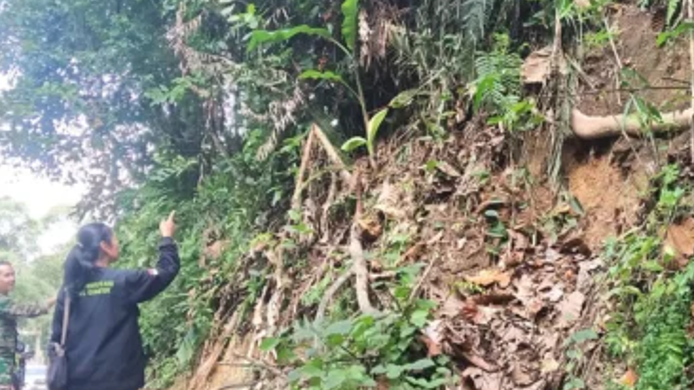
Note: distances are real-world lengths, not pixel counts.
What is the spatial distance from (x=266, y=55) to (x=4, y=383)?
4.03m

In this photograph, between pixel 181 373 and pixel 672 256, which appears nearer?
pixel 672 256

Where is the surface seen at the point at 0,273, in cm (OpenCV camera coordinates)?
(-296, 68, 673)

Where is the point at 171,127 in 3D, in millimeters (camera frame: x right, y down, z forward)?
(-2469, -956, 10873)

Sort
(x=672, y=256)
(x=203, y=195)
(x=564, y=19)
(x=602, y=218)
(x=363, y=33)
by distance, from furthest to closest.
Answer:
(x=203, y=195) → (x=363, y=33) → (x=564, y=19) → (x=602, y=218) → (x=672, y=256)

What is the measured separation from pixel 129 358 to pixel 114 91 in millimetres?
7877

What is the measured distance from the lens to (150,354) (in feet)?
31.1

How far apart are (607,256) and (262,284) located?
3.95 m

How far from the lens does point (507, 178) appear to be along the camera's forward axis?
5962mm

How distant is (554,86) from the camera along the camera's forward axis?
19.7ft

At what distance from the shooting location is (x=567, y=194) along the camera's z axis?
5584 millimetres

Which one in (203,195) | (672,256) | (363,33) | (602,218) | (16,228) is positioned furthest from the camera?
(16,228)

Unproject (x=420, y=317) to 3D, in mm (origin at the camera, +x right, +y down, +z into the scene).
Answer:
(437, 728, 4423)

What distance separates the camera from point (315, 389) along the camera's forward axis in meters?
4.29

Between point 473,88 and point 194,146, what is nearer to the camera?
point 473,88

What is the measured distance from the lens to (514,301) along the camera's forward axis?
16.0ft

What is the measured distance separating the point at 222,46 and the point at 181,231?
253cm

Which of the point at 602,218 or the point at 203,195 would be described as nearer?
the point at 602,218

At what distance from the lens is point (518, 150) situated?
6113 millimetres

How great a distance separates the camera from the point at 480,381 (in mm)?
4274

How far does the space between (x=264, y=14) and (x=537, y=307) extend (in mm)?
4907

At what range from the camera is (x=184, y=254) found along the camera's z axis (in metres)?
9.10

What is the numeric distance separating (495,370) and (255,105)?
4.87 meters
